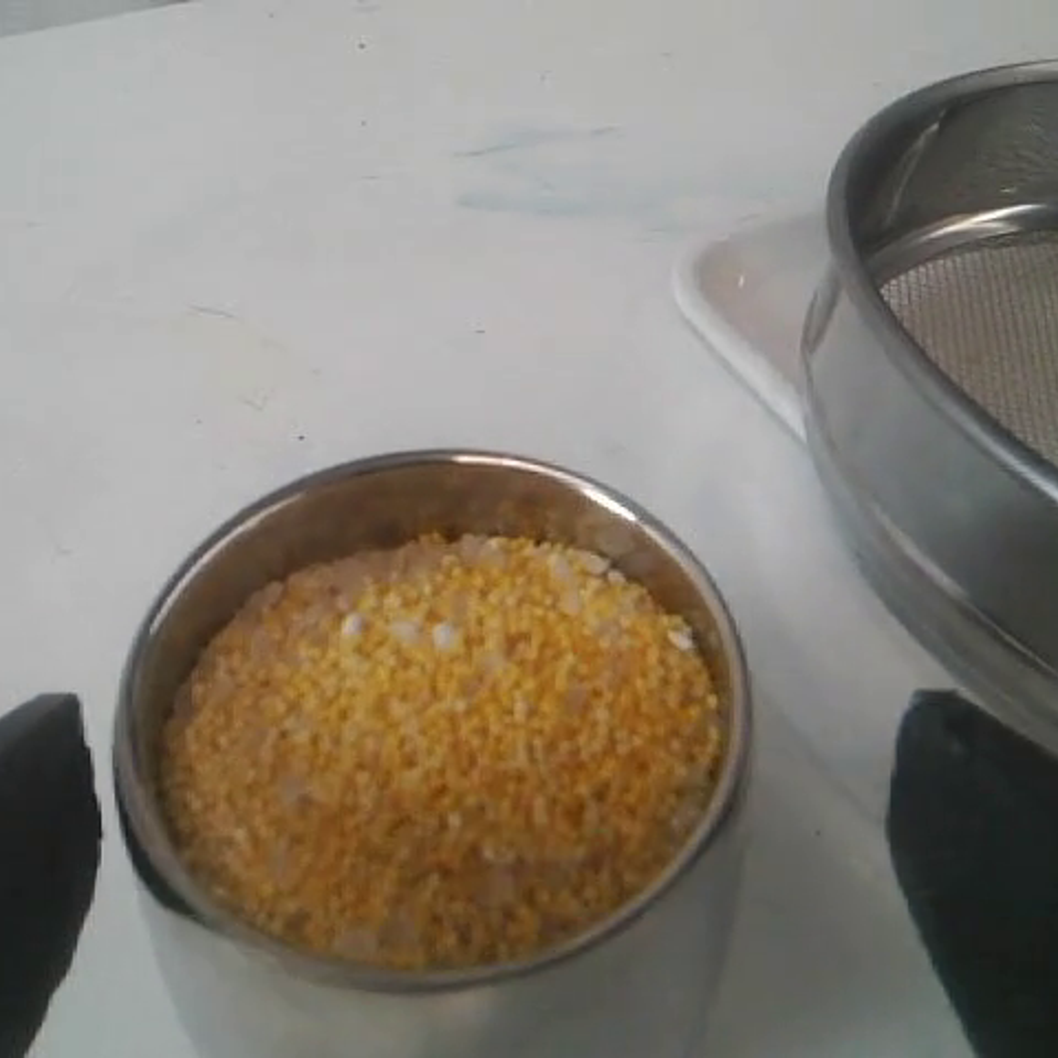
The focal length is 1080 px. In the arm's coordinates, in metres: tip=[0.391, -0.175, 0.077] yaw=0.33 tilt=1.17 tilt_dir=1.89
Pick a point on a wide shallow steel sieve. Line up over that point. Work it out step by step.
Wide shallow steel sieve: pixel (997, 336)
Spot straight below the gripper: (496, 769)
Error right in the picture ≈ 0.130 m
Error up in the picture ≈ 0.161 m
Picture right, in the arm's axes = (cos(yaw), sin(yaw)) = (cos(0.33), sin(0.33)) = (0.946, 0.324)
Picture up, in the arm's axes = (-sin(yaw), cos(yaw)) = (-0.324, 0.946)
Move = error right × picture right + error up × picture up = 0.130 × (0.946, 0.324) + 0.161 × (-0.324, 0.946) = (0.071, 0.194) m
Goal = tip + move = (0.391, -0.175) + (0.071, 0.194) = (0.462, 0.019) m
Length of the move = √(0.071² + 0.194²) = 0.207 m
Lined up before the move (within 0.02 m)? 0.207 ≥ 0.02, so no
